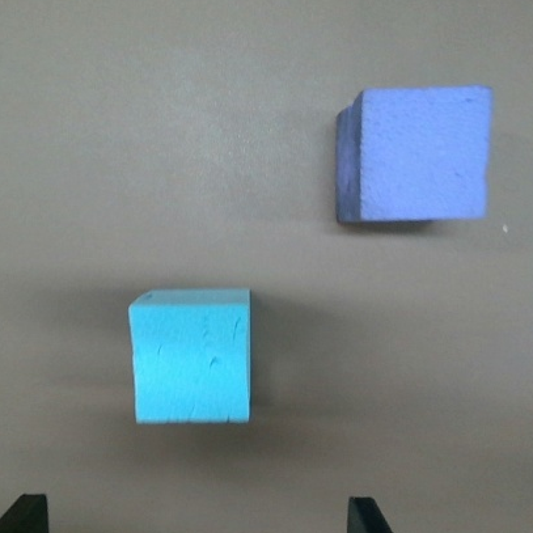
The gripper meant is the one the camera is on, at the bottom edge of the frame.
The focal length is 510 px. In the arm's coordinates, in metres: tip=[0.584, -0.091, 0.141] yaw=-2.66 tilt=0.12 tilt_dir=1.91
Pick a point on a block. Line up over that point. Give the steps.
Block: at (190, 355)
Spot straight below the gripper: (214, 402)
Error right in the image ≈ -0.012 m
Error up in the image ≈ 0.024 m
Image right, in the arm's axes = (cos(yaw), sin(yaw)) = (cos(-2.66), sin(-2.66)) = (-0.886, -0.463)
Image up, in the arm's axes = (-sin(yaw), cos(yaw)) = (0.463, -0.886)
Move = error right · image right + error up · image up = -0.012 · (-0.886, -0.463) + 0.024 · (0.463, -0.886) = (0.022, -0.016) m
Target = tip + move = (0.584, -0.091) + (0.022, -0.016) = (0.606, -0.107) m
Length of the move = √(0.022² + (-0.016)²) = 0.027 m
Lined up to begin with (within 0.02 m)? 0.027 ≥ 0.02, so no
